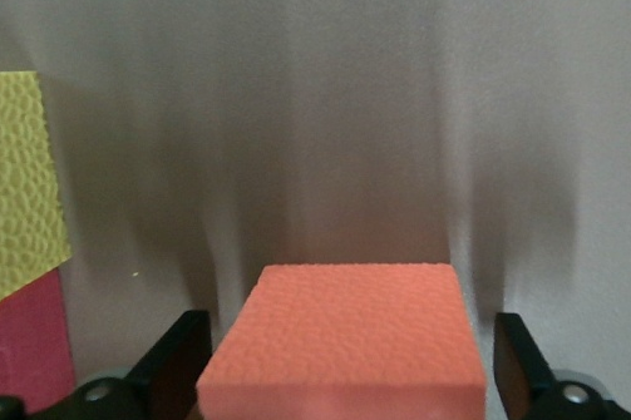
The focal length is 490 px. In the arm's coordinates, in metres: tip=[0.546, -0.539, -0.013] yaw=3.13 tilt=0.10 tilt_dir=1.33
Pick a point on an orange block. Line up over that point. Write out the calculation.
Orange block: at (348, 354)
Where the gripper would land: (352, 340)
Error right in the image ~ 0.005 m
Error up in the image ~ 0.029 m (measured parallel to the ground, though from here the point appears below the landing spot)
Image right, in the arm's axes = (cos(yaw), sin(yaw)) = (cos(3.13), sin(3.13)) = (-1.000, 0.012)
Image up, in the arm's axes = (-sin(yaw), cos(yaw)) = (-0.012, -1.000)
Move = error right * image right + error up * image up = 0.005 * (-1.000, 0.012) + 0.029 * (-0.012, -1.000) = (-0.005, -0.029) m
Goal = tip + move = (0.546, -0.539) + (-0.005, -0.029) = (0.541, -0.568) m
Distance to move = sqrt((-0.005)**2 + (-0.029)**2) = 0.029 m
Already lined up (within 0.02 m)? 0.029 >= 0.02, so no
